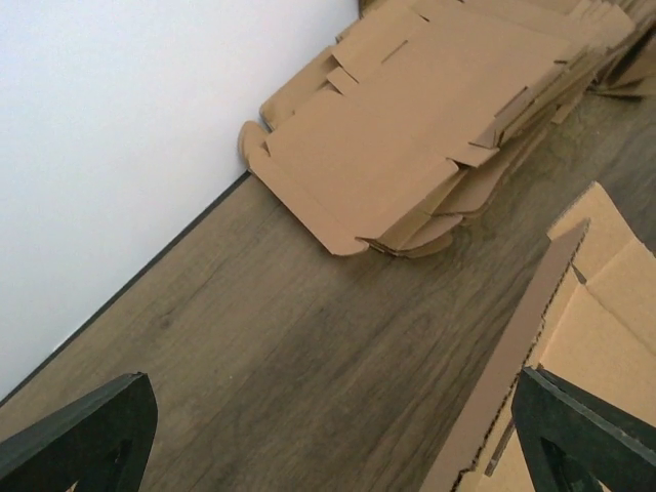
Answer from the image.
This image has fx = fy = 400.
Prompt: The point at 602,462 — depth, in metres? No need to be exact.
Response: 0.06 metres

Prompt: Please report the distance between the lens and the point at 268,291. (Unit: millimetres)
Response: 448 millimetres

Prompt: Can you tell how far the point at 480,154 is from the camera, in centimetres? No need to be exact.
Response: 41 centimetres

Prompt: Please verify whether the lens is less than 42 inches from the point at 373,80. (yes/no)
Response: Yes

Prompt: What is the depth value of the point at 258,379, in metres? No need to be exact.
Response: 0.39 metres

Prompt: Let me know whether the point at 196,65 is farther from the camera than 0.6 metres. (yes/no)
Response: No

